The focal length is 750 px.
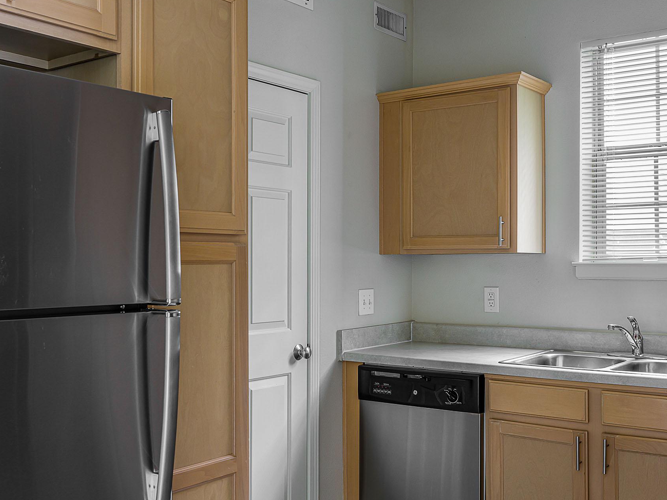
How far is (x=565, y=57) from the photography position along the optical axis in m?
3.57

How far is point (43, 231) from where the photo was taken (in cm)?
162

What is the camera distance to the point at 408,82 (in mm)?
4044

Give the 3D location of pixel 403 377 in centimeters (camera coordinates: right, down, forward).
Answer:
(30, 55, 324)

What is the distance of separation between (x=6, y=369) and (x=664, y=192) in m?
2.82

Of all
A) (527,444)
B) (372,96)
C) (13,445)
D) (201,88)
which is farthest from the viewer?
(372,96)

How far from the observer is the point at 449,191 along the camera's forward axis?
11.6 ft

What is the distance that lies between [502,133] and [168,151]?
1.89 metres

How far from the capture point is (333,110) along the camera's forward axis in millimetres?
3506

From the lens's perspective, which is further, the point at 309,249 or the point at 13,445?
the point at 309,249

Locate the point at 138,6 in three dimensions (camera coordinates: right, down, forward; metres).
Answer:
(-0.51, -0.64, 2.00)

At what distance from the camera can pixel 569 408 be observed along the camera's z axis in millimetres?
2891

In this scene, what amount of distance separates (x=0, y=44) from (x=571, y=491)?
2.49 metres

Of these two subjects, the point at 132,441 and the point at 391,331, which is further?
the point at 391,331

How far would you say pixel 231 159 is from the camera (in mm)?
2253

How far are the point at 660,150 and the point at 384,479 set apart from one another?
6.23ft

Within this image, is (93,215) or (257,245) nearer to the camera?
(93,215)

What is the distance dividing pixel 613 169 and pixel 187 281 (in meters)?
2.21

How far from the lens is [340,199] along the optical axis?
3.54m

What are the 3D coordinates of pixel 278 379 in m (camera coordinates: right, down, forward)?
(-0.23, 0.55, 3.20)

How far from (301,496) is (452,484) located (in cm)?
67

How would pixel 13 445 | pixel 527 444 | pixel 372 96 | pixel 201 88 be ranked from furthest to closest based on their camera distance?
pixel 372 96 → pixel 527 444 → pixel 201 88 → pixel 13 445

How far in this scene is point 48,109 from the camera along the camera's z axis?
1.64 meters
